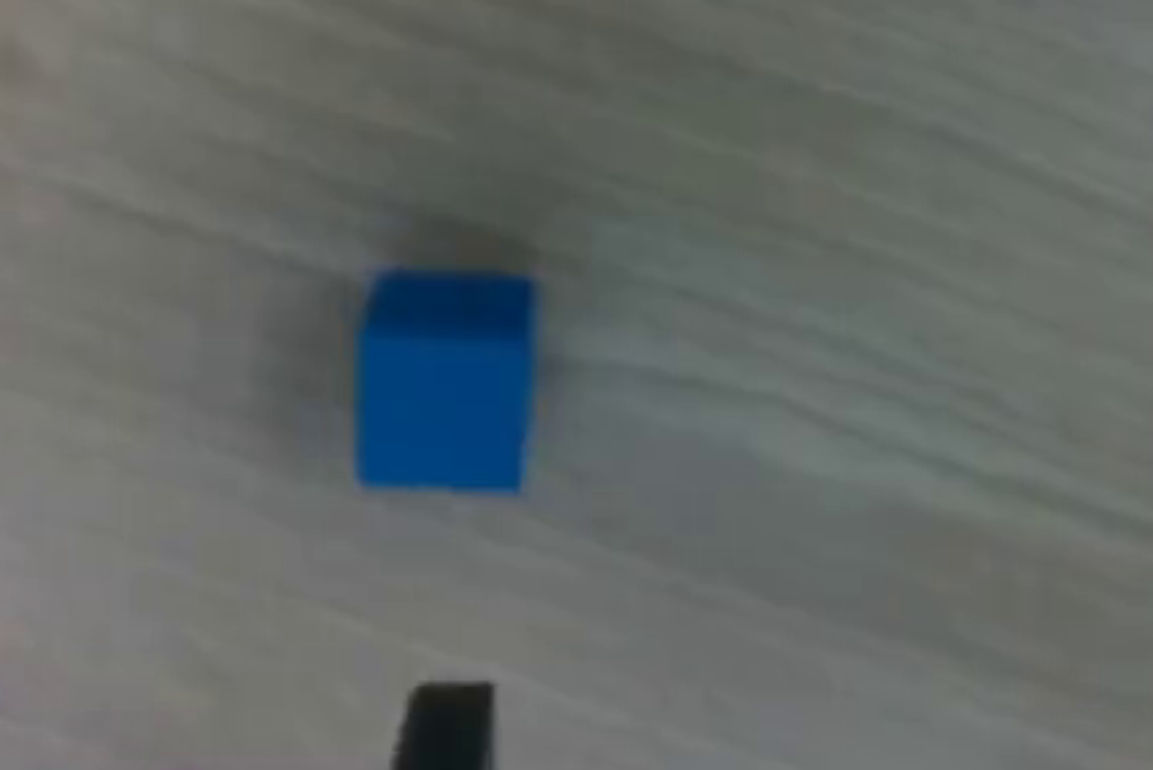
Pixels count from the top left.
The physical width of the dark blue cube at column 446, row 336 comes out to 2.6 centimetres.
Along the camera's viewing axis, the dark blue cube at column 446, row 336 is 24.6 centimetres out.
